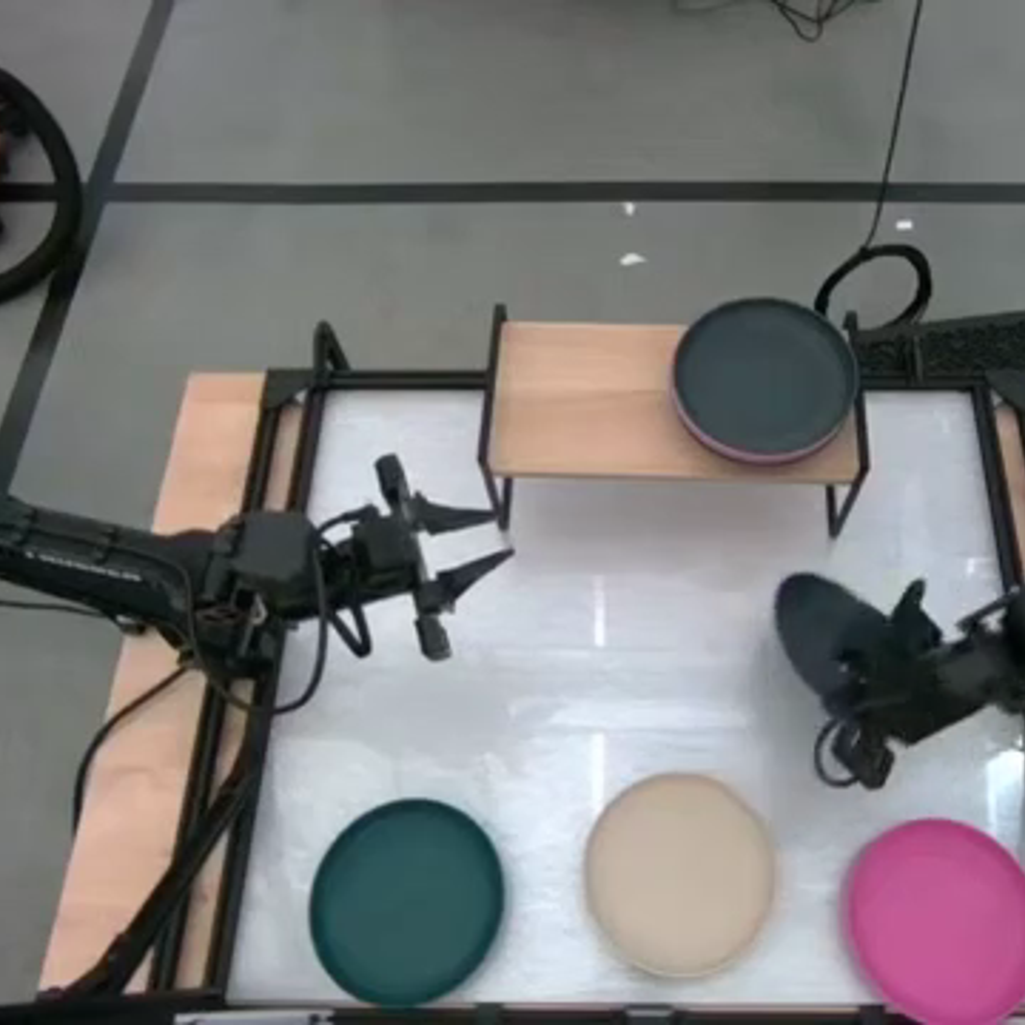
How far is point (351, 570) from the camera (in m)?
0.764
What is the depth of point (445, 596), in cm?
76.8
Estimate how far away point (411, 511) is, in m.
0.800
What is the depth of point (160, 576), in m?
0.747
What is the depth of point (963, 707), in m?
0.661
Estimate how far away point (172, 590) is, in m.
0.744
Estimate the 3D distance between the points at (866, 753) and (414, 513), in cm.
43.5
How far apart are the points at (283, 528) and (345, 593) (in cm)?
8.8
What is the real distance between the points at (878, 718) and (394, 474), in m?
0.469
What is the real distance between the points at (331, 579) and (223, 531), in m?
0.099
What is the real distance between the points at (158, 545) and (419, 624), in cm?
22.9
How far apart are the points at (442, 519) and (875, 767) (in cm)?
42.1
